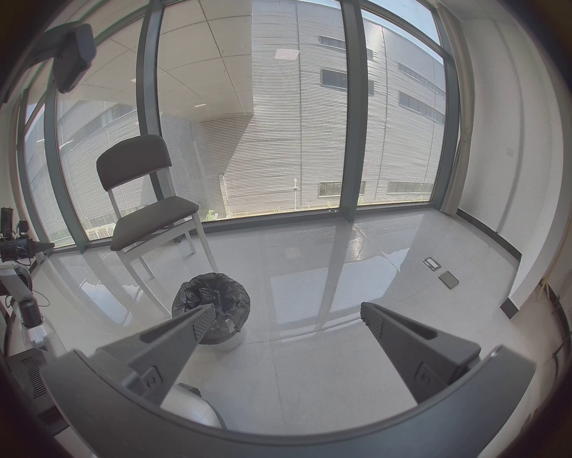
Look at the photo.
- How far is the spot at (316, 227) from me, looking through this camera? A rough figure will do.
- The depth is 4 feet.
- Measure the spot at (340, 198) to the spot at (145, 218), straight line. A rough figure will do.
- Roughly 5 feet in a straight line.
- how far apart the spot at (171, 212) and the spot at (316, 227)
A rough figure will do.
- Approximately 3 feet.
- Quick one: how much further out is the spot at (320, 206) than the spot at (145, 218)? A rough figure will do.
- 3 feet more distance.
- Identify whichever of the spot at (171, 212) and the spot at (340, 198) lies farther from the camera.
- The spot at (340, 198), it's more distant.
- Would the spot at (397, 178) be more than 10 feet from the camera in this shot? Reply YES or NO.
- NO
- Report the depth value at the spot at (273, 147). A rough figure will do.
- The camera is 3 feet from the spot at (273, 147).
- Report the point-to-point distance between the spot at (273, 147) and the spot at (397, 178). A rough figure will do.
- Close to 4 feet.
